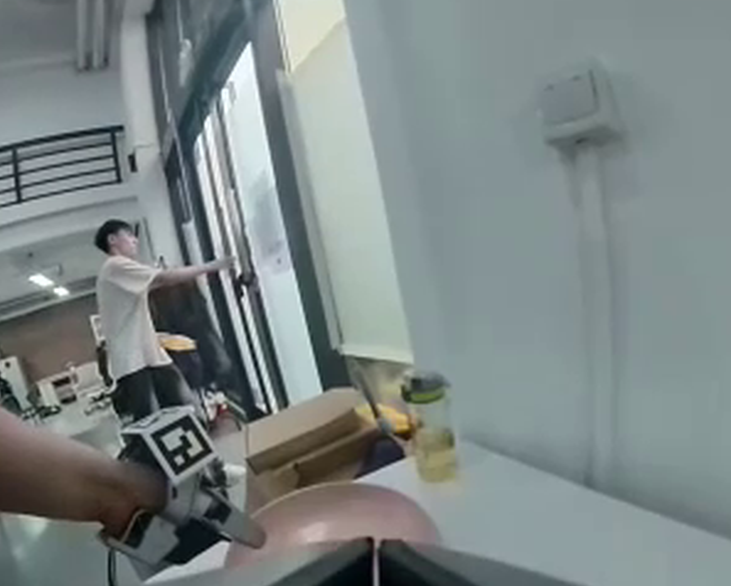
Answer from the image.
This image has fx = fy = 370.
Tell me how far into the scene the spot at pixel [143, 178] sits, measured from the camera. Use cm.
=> Approximately 360.4 cm.
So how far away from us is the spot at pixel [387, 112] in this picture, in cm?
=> Close to 63.0 cm.
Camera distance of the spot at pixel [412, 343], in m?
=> Approximately 0.690 m.
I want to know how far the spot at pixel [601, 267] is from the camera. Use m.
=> The camera is 0.413 m from the spot at pixel [601, 267].
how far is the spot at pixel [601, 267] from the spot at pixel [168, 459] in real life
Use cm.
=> About 53.4 cm apart.
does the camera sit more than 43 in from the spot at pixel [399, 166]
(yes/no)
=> No
